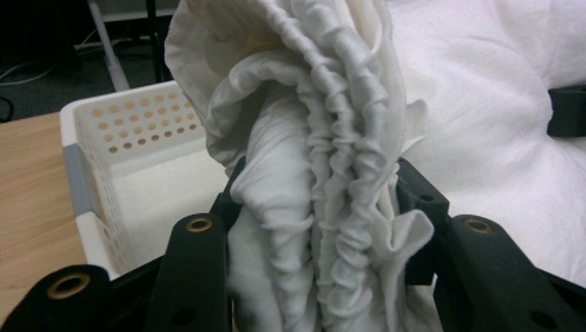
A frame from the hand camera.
Q1. At what distance from the camera does the spot at (328, 18) appear?
A1. Around 64 mm

Q2. Which lies at the greater depth: the spot at (114, 14) or the spot at (285, 68)?
A2. The spot at (114, 14)

Q3. Between the spot at (91, 216) and the spot at (285, 68), what's the distance?
A3. Around 188 mm

Q4. When you look at this photo, can you tell me which of the two, the spot at (239, 192) or the spot at (91, 216), is positioned farther away from the camera that took it?
A4. The spot at (91, 216)

Q5. For this photo, is the spot at (18, 67) or the spot at (129, 188) closer to the camera?
A5. The spot at (129, 188)

Q6. The spot at (239, 192) is how far from the spot at (114, 14)?
A6. Around 1781 mm

